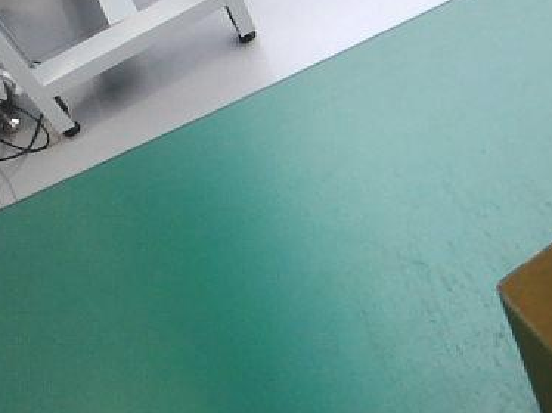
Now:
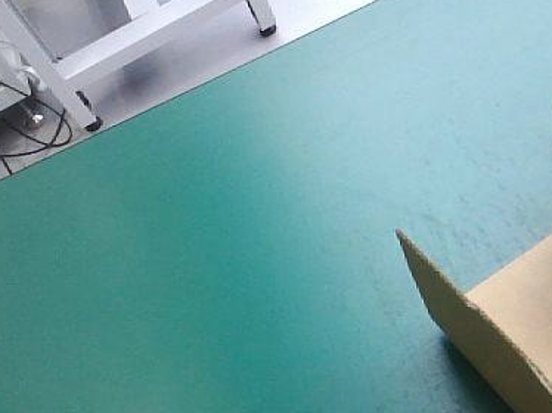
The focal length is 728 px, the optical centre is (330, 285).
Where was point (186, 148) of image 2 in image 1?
[178, 183]
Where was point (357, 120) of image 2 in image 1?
[347, 160]
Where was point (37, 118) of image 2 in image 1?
[14, 123]
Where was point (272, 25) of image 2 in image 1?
[251, 32]
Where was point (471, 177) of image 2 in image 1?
[458, 223]
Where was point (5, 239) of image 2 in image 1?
out of view
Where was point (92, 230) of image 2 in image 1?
[85, 266]
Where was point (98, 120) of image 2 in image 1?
[76, 125]
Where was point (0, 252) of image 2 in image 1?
out of view
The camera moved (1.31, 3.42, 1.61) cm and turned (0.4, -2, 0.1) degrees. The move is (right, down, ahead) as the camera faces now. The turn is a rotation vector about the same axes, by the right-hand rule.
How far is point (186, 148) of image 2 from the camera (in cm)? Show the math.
Same point in image 1: (178, 183)
Lens distortion: small
Without the rotation = (178, 183) rotated by (-0.4, 2, -0.1) degrees = (204, 189)
Disparity in y = 189 - 148 = 41 px
Pixels from centre = 189 - 285 = -96 px
Depth = (focal length · move down - pixels from centre · move ahead) / disparity = (728 · 3.42 - (-96) · 1.61) / 41 = (2489.76 - (-154.56)) / 41 = 2644.32 / 41 = 64.5 cm
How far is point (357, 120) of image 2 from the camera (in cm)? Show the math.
Same point in image 1: (347, 160)
Lens distortion: small
Without the rotation = (347, 160) rotated by (-0.4, 2, -0.1) degrees = (372, 165)
Disparity in y = 165 - 120 = 45 px
Pixels from centre = 165 - 285 = -120 px
Depth = (focal length · move down - pixels from centre · move ahead) / disparity = (728 · 3.42 - (-120) · 1.61) / 45 = (2489.76 - (-193.2)) / 45 = 2682.96 / 45 = 59.6 cm
